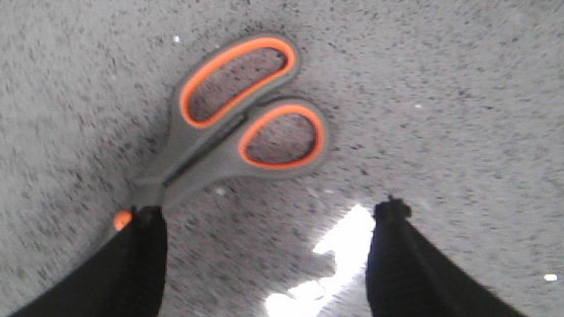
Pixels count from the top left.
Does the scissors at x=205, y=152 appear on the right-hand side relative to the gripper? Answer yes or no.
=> No
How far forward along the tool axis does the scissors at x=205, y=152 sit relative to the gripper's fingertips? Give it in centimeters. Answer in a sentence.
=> Ignoring sideways offset, the scissors at x=205, y=152 is ahead of the fingertips along the approach axis by 12.9 cm.
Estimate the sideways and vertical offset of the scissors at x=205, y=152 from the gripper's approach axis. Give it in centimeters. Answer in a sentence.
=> The alignment correction needed for the scissors at x=205, y=152 in the gripper's own frame is 3.0 cm left and 4.0 cm down.
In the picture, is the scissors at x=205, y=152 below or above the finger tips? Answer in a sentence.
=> The scissors at x=205, y=152 appears above the finger tips in the picture.
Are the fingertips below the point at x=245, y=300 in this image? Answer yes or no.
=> No.
